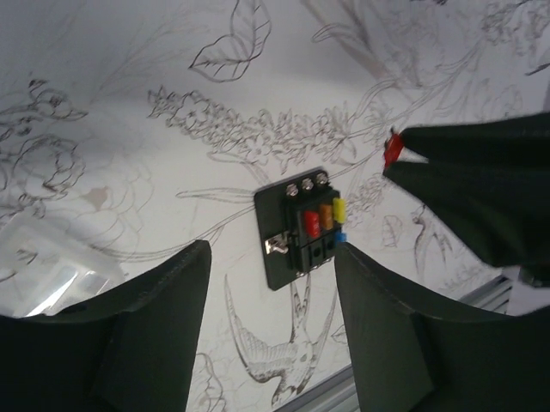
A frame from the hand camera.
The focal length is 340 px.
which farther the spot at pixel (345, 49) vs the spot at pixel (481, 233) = spot at pixel (345, 49)
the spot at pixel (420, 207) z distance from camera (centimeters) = 38.8
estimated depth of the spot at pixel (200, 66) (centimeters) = 19.8
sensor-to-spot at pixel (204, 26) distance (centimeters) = 19.4
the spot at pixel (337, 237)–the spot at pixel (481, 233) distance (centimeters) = 11.5
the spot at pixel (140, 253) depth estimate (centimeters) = 20.5
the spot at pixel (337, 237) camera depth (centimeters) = 27.7
